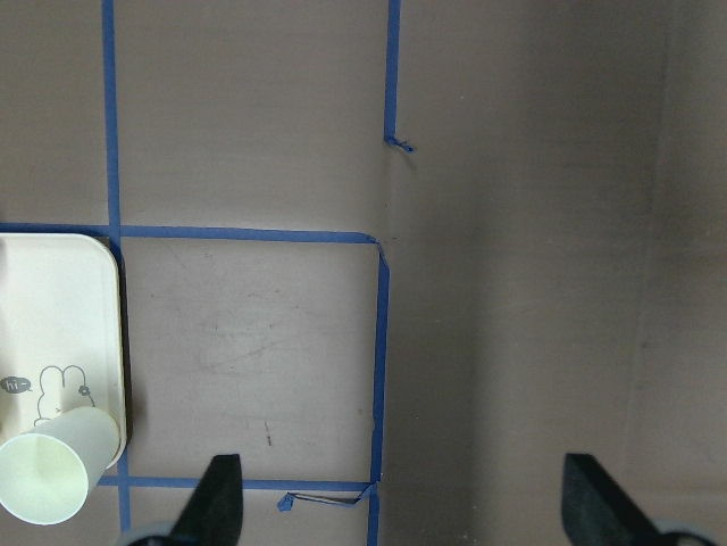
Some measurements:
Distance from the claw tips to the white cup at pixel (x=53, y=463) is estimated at 44.5 cm.
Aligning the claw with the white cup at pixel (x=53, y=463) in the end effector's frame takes 29.7 cm left and 14.7 cm down.
